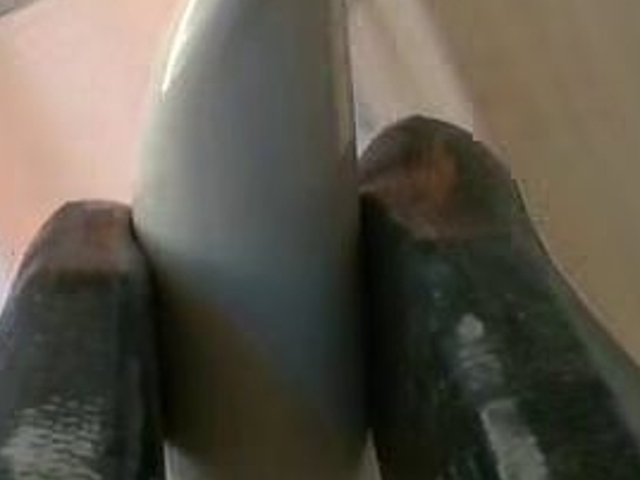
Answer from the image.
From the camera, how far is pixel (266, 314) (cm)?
8.2 cm from the camera.
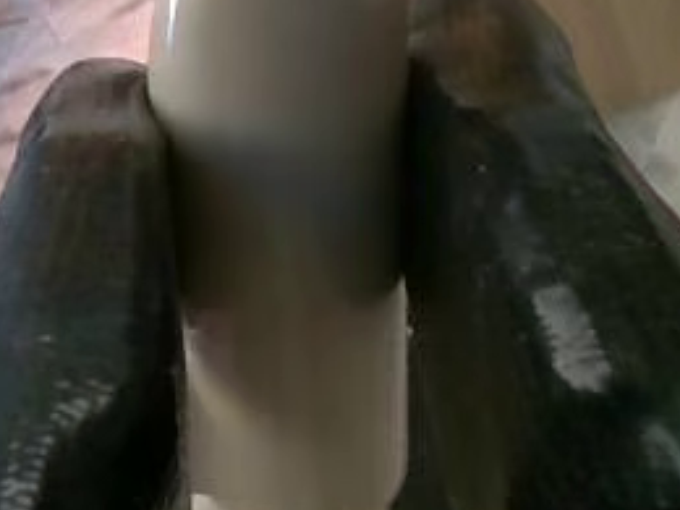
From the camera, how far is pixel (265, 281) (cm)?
9.0 cm from the camera.
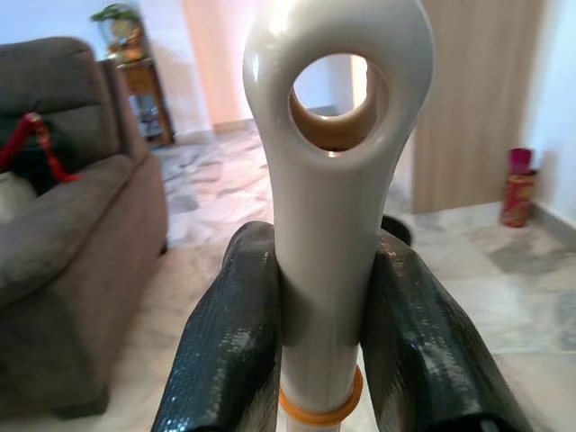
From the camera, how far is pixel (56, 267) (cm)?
82.6 cm from the camera.
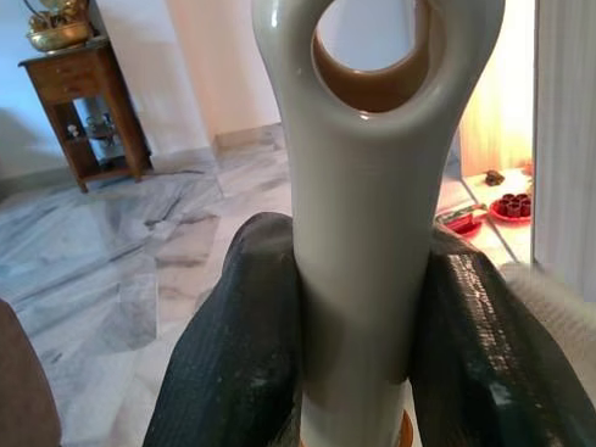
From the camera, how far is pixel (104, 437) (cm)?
115.3 cm from the camera.
